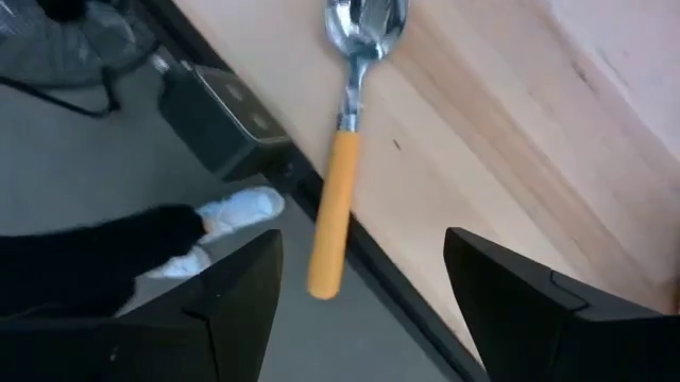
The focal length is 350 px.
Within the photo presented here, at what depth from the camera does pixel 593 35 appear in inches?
6.42

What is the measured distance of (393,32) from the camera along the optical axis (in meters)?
0.18

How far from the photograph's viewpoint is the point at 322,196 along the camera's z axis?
0.611 ft

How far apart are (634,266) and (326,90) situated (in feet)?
0.60

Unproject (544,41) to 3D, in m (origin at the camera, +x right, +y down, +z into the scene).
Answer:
(0.101, -0.072, 0.167)

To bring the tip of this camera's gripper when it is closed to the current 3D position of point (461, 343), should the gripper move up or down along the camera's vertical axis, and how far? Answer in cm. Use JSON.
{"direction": "down", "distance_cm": 7.0}

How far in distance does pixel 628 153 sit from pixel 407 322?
0.14m

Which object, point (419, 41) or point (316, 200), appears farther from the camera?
point (316, 200)

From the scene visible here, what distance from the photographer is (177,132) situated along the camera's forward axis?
0.15 m

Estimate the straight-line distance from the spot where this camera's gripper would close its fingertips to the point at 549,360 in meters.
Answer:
0.06

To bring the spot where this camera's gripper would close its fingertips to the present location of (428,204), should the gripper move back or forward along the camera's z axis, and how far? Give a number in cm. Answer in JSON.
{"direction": "forward", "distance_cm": 7.9}

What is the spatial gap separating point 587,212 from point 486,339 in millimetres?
132

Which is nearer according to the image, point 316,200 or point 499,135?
point 499,135

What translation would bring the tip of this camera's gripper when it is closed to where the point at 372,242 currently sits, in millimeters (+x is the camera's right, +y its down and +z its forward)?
(9, 12, 86)

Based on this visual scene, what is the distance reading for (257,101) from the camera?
0.18 metres

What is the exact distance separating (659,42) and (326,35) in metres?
0.16

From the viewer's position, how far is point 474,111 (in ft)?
0.58

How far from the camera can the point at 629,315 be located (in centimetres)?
5.6

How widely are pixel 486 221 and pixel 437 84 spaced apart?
0.252 feet

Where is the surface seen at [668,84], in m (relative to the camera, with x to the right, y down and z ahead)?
(0.156, -0.049, 0.161)

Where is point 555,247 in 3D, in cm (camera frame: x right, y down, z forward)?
(11.4, 3.1, 18.0)

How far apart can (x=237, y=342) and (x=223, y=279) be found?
0.01m

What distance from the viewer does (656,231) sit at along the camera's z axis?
171 millimetres

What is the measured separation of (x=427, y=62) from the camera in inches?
6.97

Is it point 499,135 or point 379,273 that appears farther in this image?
point 379,273
